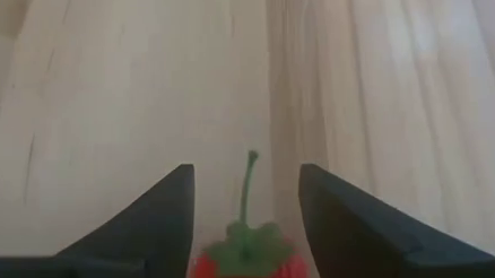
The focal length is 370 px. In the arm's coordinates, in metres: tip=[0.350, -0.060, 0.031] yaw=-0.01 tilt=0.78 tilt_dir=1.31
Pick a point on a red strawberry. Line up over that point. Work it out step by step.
Red strawberry: pixel (246, 269)
Going straight down, the gripper lands at: (218, 199)
Error right in the picture: about 0.007 m
Error up in the picture: about -0.027 m
Picture right, in the arm's axes = (cos(yaw), sin(yaw)) = (cos(-0.01), sin(-0.01)) = (1.000, -0.010)
Picture up, in the arm's axes = (-sin(yaw), cos(yaw)) = (0.010, 1.000)
Move = error right * picture right + error up * picture up = 0.007 * (1.000, -0.010) + (-0.027) * (0.010, 1.000) = (0.007, -0.027) m
New position = tip + move = (0.350, -0.060) + (0.007, -0.027) = (0.357, -0.087) m
Length of the move = sqrt(0.007^2 + (-0.027)^2) = 0.028 m
Lined up before the move (within 0.02 m)? 0.028 >= 0.02, so no
